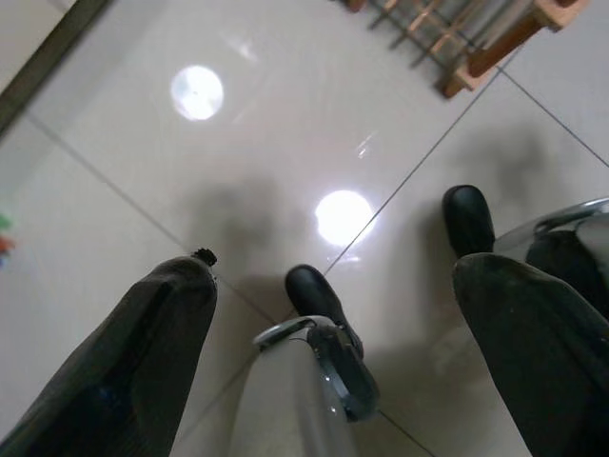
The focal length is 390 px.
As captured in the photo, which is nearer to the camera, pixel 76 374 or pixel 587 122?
pixel 76 374

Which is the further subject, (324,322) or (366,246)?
(366,246)

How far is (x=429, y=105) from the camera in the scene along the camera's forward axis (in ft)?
2.011

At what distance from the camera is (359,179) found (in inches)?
25.01

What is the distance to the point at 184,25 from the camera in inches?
24.01

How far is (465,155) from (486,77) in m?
0.121

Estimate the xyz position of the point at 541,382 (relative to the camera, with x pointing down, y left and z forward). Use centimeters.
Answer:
(2.7, -4.2, 7.0)

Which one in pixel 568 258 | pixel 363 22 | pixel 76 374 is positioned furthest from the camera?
pixel 363 22

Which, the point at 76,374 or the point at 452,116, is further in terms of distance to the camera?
the point at 452,116

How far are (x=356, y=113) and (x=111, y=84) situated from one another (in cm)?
39.7

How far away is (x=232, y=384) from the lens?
26.64 inches

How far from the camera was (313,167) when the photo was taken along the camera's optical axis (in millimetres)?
635

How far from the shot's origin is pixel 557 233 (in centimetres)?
35.9

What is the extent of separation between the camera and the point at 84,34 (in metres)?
0.605

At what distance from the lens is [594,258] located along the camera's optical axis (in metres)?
0.313

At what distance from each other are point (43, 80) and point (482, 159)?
0.719 meters

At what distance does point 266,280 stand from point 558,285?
601mm

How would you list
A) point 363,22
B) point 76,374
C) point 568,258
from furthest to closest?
point 363,22
point 568,258
point 76,374

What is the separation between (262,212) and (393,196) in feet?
0.714

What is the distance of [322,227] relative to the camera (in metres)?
0.646

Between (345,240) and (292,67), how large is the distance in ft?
0.958

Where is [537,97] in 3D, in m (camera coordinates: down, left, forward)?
(-0.214, -0.356, 0.605)

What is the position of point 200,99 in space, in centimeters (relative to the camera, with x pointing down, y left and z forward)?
(-21.7, 17.8, 62.5)
